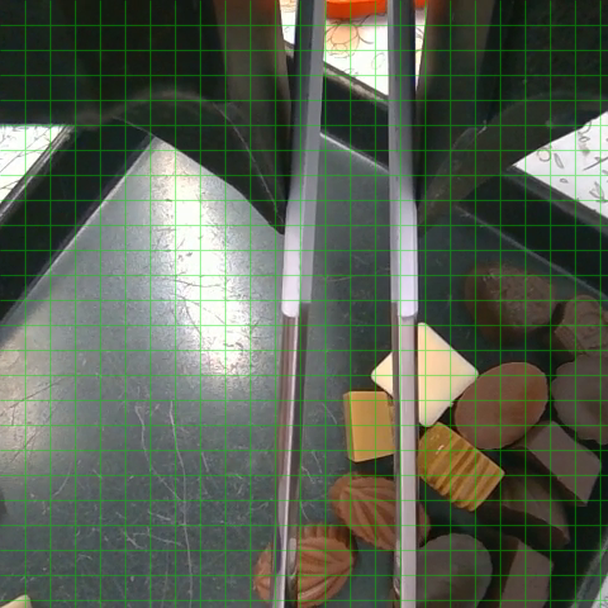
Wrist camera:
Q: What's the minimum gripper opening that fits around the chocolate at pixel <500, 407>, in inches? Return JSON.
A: {"answer_in": 1.0}
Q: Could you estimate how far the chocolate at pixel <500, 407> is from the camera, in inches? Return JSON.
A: {"answer_in": 7.3}
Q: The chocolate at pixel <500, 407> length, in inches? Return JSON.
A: {"answer_in": 1.4}
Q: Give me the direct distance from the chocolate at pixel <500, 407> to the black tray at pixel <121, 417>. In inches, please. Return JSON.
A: {"answer_in": 5.4}
